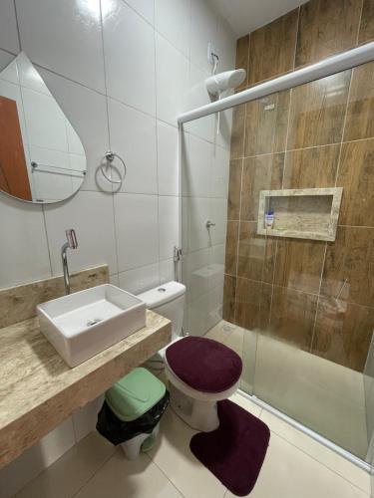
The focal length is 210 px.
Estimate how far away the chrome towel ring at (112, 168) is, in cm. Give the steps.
Edge pixels: (113, 152), (113, 185)
Real span ≈ 16.9 cm
Span in the image = 185 − 152 = 33 px
Depth = focal length × real span ÷ span in the image = 210 × 16.9 ÷ 33 = 107.5 cm
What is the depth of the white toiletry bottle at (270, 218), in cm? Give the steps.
Edge pixels: (269, 209), (269, 229)
Real span ≈ 17.4 cm
Span in the image = 229 − 209 = 20 px
Depth = focal length × real span ÷ span in the image = 210 × 17.4 ÷ 20 = 182.7 cm
